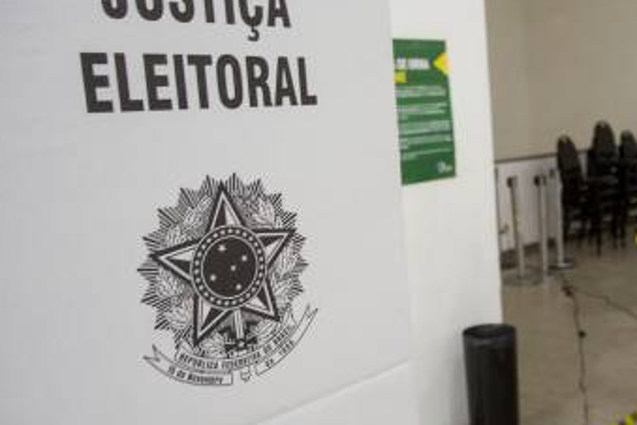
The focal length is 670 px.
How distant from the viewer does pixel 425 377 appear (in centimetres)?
269

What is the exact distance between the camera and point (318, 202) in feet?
2.34

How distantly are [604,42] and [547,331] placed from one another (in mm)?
5428

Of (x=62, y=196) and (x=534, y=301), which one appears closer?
(x=62, y=196)

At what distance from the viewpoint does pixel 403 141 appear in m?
2.50

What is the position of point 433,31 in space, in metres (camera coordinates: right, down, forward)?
(0.45, -0.69, 2.57)

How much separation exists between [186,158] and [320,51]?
0.19 meters

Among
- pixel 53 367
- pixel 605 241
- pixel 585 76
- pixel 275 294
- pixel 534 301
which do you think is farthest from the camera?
pixel 585 76

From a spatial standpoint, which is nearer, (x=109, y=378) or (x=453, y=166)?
(x=109, y=378)

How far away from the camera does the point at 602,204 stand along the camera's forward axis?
20.8 feet

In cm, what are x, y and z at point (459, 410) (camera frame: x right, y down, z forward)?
(63, 88, 284)

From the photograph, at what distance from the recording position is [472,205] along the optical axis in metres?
2.77

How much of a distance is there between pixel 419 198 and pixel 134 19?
2.07 metres

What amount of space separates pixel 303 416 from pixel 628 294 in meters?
4.75

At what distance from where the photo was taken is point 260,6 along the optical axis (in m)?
0.68

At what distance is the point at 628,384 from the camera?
322 cm

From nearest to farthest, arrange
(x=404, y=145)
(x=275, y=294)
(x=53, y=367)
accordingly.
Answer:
(x=53, y=367)
(x=275, y=294)
(x=404, y=145)

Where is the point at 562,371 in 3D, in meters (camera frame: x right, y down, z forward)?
(1.37, 0.89, 3.52)

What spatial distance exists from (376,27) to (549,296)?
4.64m

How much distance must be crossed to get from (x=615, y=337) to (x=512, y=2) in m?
6.46

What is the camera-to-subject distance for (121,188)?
1.94 ft

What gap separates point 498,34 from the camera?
8.98 m

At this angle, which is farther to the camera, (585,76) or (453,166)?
(585,76)
